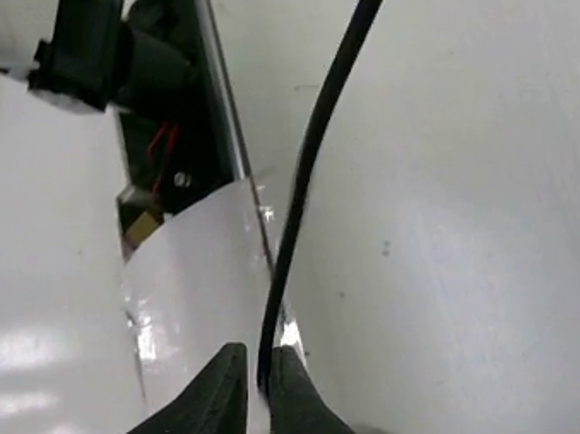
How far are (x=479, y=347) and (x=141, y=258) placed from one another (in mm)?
290

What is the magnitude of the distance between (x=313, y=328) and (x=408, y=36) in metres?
0.18

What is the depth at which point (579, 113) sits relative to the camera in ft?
1.08

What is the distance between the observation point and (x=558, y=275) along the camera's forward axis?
0.32 m

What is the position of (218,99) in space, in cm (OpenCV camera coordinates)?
(-5.3, -8.5, 50.0)

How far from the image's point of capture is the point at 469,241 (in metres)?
0.36

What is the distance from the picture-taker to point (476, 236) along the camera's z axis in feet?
1.17

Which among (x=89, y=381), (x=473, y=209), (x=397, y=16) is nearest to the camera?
(x=473, y=209)

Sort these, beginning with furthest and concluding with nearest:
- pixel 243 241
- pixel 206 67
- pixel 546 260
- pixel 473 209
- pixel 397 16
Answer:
1. pixel 206 67
2. pixel 243 241
3. pixel 397 16
4. pixel 473 209
5. pixel 546 260

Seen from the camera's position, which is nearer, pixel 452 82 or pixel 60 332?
pixel 452 82

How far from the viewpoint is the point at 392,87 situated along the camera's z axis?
15.99 inches

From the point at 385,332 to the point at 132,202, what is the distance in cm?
26.5

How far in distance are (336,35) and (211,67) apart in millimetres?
111

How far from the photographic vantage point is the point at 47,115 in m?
0.67

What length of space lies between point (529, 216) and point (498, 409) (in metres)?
0.10

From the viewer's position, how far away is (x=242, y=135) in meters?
0.49

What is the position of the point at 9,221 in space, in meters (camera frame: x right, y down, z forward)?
(-0.292, 0.005, 0.696)

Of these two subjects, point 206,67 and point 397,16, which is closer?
point 397,16

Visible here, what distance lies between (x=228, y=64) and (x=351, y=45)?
0.12m

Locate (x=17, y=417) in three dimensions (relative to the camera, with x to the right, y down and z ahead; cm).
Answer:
(-26.3, 19.4, 63.1)

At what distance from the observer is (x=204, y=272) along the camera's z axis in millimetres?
477

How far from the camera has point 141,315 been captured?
52.2 cm

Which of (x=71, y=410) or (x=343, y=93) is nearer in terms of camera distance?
(x=343, y=93)
